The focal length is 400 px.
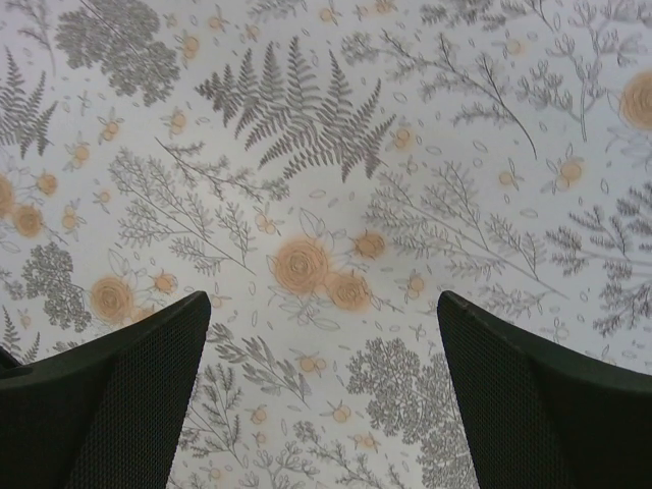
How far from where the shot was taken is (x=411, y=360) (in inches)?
11.86

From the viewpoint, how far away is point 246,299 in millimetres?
321

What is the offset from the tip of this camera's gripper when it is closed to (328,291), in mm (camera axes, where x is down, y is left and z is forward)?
(14, -3, 160)

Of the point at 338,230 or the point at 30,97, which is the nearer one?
the point at 338,230

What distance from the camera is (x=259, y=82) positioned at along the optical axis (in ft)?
1.005

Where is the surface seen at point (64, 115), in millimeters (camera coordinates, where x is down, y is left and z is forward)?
(-114, 224, 339)

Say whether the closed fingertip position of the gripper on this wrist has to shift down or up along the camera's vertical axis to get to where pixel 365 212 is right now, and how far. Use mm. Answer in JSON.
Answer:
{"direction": "up", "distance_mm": 46}

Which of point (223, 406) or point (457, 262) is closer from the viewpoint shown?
point (457, 262)

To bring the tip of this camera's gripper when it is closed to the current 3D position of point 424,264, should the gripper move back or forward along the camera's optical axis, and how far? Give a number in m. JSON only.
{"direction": "forward", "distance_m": 0.145}

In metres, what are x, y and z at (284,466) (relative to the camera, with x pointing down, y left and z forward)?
(0.178, 0.034, 0.326)

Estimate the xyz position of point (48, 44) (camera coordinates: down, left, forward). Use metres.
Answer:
(-0.174, 0.236, 0.336)

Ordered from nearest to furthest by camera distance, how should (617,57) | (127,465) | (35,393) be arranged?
(35,393) < (127,465) < (617,57)

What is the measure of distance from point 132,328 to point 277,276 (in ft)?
0.686

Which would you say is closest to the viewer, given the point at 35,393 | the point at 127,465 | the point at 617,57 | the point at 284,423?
the point at 35,393

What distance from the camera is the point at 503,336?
9.9cm

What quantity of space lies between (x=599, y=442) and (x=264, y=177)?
0.915 feet

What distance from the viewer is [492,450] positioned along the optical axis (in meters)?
0.101

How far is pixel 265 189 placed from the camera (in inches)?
12.27

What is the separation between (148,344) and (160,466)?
3.5 centimetres

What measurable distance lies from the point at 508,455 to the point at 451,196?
219 mm

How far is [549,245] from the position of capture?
0.278 metres

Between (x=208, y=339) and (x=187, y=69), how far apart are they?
0.716 ft

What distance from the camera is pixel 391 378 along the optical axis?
30.5 centimetres

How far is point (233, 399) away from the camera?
0.330 m

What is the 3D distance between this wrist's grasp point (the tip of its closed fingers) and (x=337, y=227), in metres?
0.159

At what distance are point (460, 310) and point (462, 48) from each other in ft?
0.748

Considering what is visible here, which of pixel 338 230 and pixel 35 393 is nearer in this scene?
pixel 35 393
